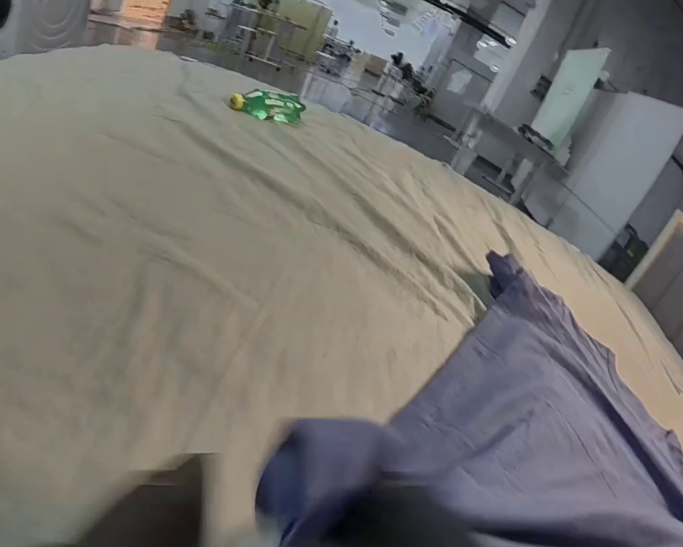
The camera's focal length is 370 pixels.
The point at (569, 284) vs the point at (308, 85): is the first one nearer the camera? (yes/no)
Yes.
The point at (256, 442) vs the point at (97, 424): is the first one nearer the camera? (yes/no)
No.
The point at (513, 90) vs the point at (362, 337): is the first one nearer the camera? (yes/no)
No.
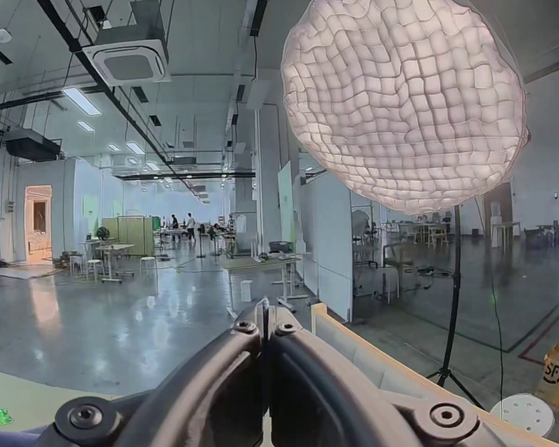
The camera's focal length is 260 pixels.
The point at (104, 61) vs the point at (49, 271): is the first one nearer the camera? (yes/no)
Yes.
The point at (304, 287) vs the point at (272, 240): is the first one nearer the camera? (yes/no)
Yes.
The point at (335, 280) vs the point at (75, 119): is the first one nearer the camera? (yes/no)
Yes.
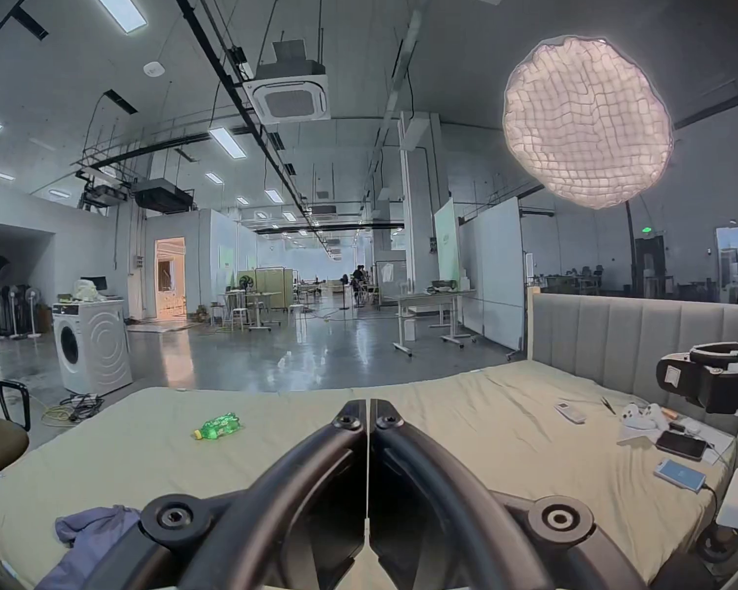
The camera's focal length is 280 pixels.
The point at (361, 346) vs the point at (354, 281): is the first one nearer the camera? (yes/no)
Yes.
The point at (513, 183) vs the point at (352, 96): is the first one nearer the camera? (yes/no)
No.
The point at (172, 231) vs the point at (382, 76): is the first one nearer the camera? (yes/no)
No.
